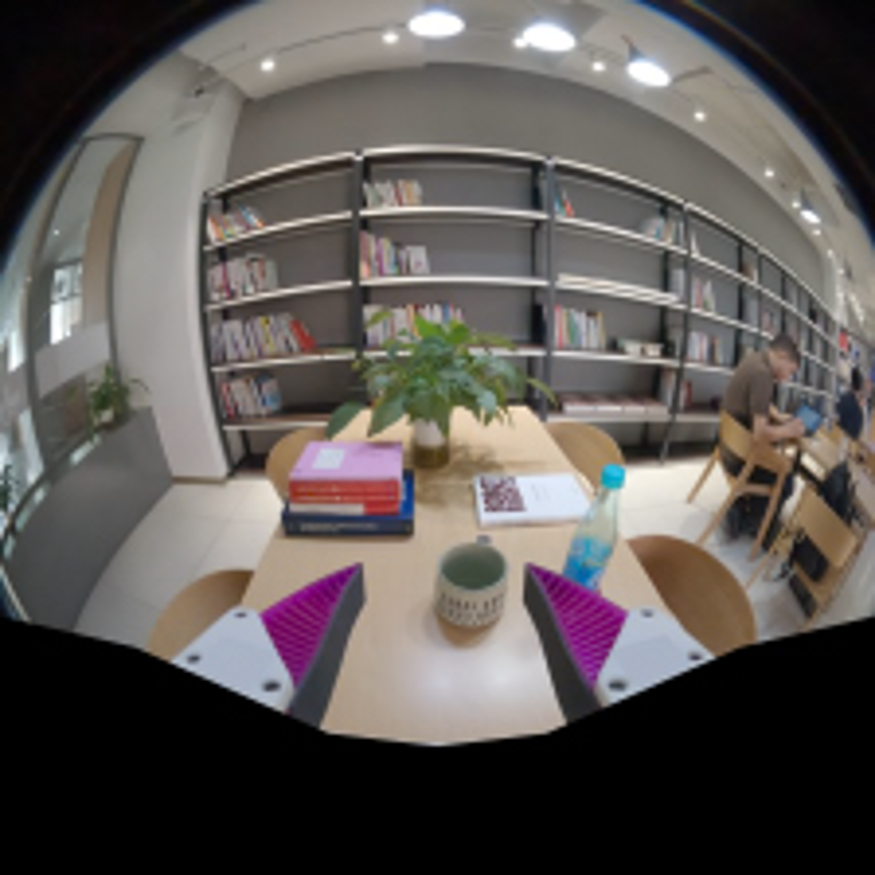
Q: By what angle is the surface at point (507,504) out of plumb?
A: Roughly 88°
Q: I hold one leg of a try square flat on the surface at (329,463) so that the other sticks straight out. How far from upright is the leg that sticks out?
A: Roughly 1°
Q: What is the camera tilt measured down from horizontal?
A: Roughly 24°
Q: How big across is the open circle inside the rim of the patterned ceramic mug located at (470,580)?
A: Roughly 8.8 centimetres
